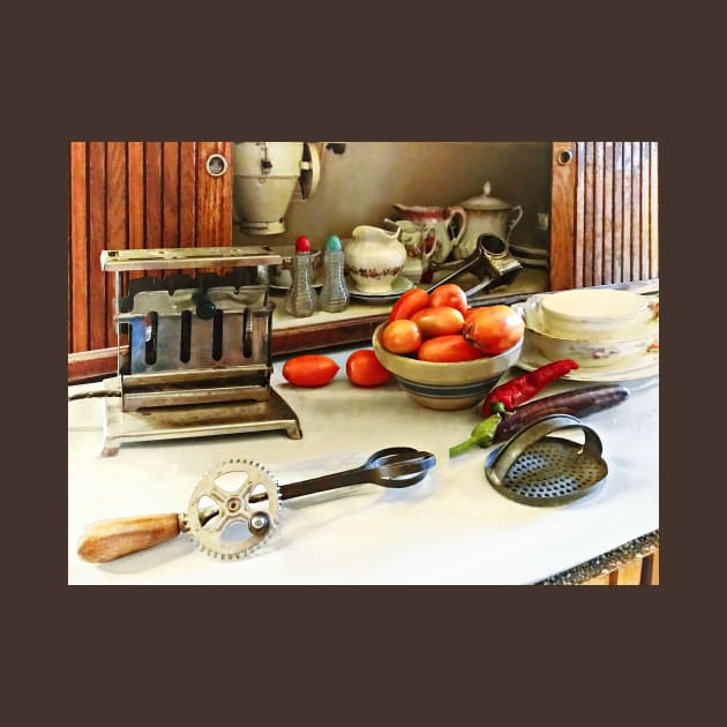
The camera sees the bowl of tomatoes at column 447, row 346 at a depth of 149cm.
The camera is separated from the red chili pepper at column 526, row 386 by 154cm.
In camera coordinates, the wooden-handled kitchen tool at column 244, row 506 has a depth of 130cm.
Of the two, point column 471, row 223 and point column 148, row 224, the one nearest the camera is point column 148, row 224.
